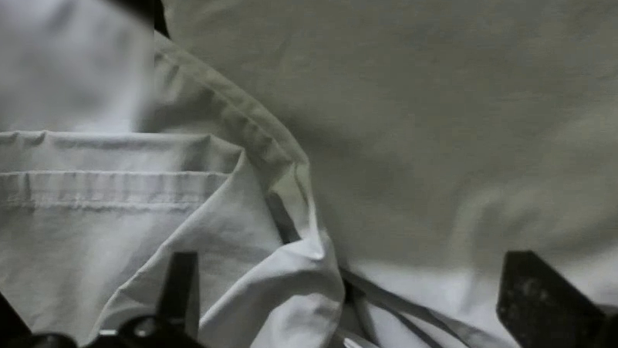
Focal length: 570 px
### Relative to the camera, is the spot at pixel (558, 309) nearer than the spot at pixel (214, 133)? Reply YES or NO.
YES

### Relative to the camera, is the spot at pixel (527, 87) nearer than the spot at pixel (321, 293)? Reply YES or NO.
NO

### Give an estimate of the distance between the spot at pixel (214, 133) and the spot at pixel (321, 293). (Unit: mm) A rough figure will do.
~80 millimetres

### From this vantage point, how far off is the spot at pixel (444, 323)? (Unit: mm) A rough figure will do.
~255 millimetres

